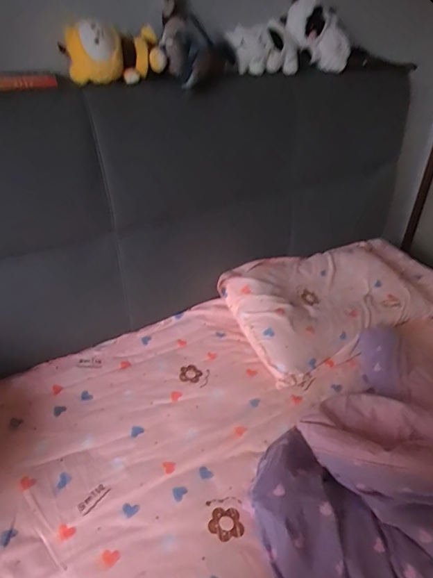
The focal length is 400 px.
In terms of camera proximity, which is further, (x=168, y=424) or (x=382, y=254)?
(x=382, y=254)

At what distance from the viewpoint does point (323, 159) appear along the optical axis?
1377mm

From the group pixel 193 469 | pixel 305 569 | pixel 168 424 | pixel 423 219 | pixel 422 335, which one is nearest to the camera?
pixel 305 569

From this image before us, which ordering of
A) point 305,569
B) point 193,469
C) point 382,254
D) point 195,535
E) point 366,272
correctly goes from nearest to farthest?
point 305,569, point 195,535, point 193,469, point 366,272, point 382,254

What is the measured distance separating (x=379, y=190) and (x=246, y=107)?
0.72 meters

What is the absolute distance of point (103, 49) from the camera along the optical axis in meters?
0.96

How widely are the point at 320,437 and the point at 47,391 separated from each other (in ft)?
2.26

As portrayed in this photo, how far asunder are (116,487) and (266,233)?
2.946ft

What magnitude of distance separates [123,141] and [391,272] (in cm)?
102.9

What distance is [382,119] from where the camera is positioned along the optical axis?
143.5 cm

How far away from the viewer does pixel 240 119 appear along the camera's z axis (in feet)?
3.78

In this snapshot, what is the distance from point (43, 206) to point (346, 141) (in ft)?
3.34

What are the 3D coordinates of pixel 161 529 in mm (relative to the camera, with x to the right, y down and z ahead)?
(-109, 473, 786)

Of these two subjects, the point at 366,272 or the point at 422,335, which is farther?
the point at 366,272

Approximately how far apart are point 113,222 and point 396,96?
1114 millimetres

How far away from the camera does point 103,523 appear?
0.79 meters

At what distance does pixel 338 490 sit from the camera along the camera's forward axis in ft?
2.59

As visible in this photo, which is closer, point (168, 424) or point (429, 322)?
point (168, 424)

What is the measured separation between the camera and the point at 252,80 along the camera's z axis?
1139mm

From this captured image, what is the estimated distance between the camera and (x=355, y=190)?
1512mm

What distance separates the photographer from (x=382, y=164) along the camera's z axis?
1.53m

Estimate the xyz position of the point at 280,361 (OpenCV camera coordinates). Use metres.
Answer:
(0.179, 0.202, 1.110)

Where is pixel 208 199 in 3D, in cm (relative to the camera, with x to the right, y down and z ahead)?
(-2.4, -27.0, 120.9)
